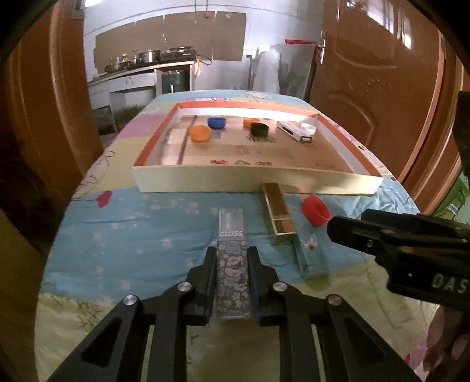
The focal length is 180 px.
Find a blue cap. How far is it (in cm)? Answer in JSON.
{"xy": [216, 122], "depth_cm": 26.1}
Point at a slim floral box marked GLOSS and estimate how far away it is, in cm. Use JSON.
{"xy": [231, 229], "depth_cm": 12.1}
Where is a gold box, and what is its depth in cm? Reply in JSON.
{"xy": [278, 210], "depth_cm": 14.9}
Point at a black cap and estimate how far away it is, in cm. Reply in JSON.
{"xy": [259, 129], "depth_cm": 25.4}
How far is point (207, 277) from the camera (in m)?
0.087
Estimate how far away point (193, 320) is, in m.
0.066
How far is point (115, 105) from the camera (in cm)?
134.7
